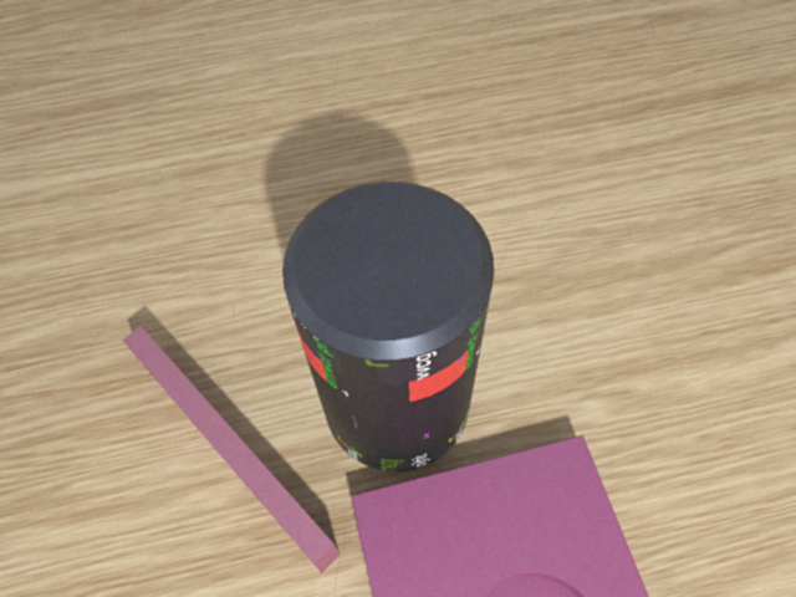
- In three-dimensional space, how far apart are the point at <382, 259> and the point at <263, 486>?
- 12 cm
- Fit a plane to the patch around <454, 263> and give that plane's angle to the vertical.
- 90°
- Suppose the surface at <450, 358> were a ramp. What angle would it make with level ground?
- 90°
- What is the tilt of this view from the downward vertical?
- 30°
